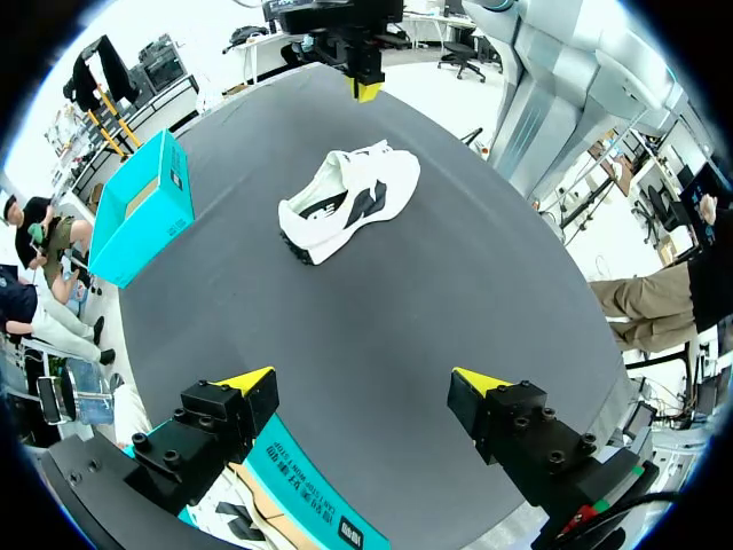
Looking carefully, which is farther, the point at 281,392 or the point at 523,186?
the point at 523,186

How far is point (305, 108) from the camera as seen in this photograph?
578mm

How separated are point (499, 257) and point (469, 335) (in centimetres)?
16.2

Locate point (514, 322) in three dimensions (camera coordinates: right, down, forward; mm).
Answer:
(261, 73, 359)

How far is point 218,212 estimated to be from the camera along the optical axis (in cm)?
45.2

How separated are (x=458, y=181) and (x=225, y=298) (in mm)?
520

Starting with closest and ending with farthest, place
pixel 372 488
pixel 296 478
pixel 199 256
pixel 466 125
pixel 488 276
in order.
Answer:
pixel 296 478
pixel 372 488
pixel 488 276
pixel 199 256
pixel 466 125

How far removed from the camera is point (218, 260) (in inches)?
16.22

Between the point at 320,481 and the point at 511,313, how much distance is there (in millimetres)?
417

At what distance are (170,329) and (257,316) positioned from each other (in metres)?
0.22

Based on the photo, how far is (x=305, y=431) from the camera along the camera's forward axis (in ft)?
1.02

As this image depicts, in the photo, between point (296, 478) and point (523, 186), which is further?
point (523, 186)

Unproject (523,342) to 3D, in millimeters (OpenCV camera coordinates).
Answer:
(278, 107, 347)

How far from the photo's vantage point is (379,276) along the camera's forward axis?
0.39 meters

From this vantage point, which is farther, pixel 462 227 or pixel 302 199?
pixel 462 227

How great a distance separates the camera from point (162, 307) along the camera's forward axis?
0.38 metres

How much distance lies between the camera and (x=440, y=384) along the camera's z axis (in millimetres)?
333

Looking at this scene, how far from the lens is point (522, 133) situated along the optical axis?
1.755 feet

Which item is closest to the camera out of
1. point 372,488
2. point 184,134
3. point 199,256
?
point 372,488

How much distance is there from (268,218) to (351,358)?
30.5cm

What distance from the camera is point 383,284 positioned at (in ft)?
1.27

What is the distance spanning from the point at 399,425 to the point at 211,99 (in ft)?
9.17

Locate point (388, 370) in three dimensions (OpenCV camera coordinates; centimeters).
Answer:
(3.6, 13.4, 34.3)
